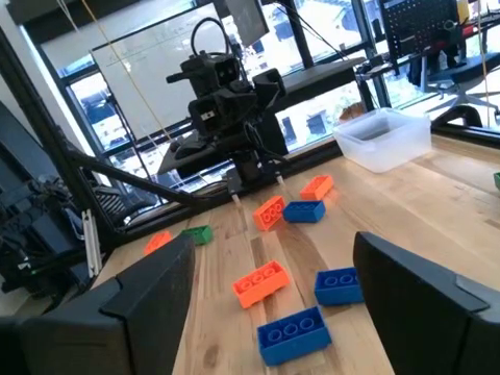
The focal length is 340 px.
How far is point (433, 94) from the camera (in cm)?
323.6
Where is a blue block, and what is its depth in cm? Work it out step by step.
Pixel: (294, 336)
Edges: (260, 348), (325, 325)
Apparent span = sqrt((325 - 260)**2 + (348 - 325)**2) = 69 px
True span ~ 6.5 cm
Depth = focal length * true span / apparent span = 340 * 6.5 / 69 = 32.0 cm
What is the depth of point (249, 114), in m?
0.577
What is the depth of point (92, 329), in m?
0.049
